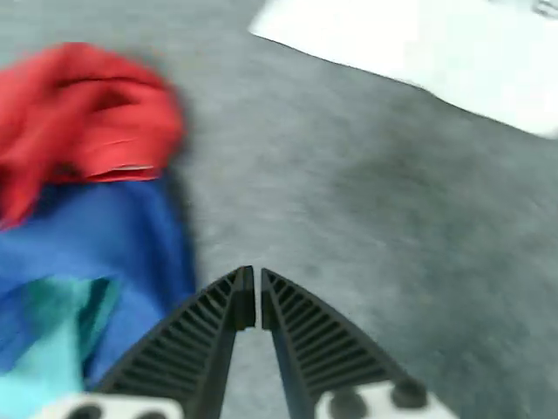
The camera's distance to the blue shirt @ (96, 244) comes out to 21.9 cm.
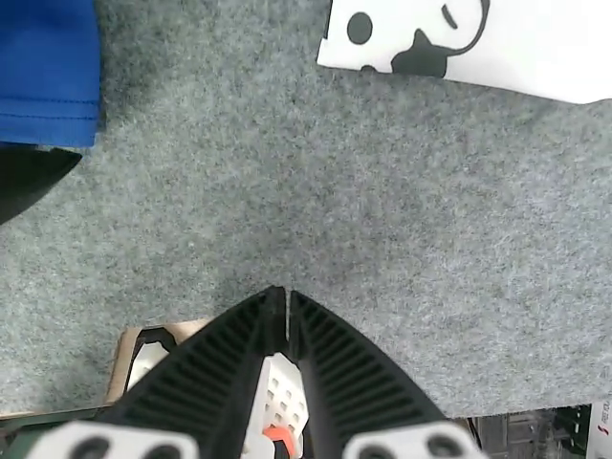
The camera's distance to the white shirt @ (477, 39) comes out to 16.3 cm.
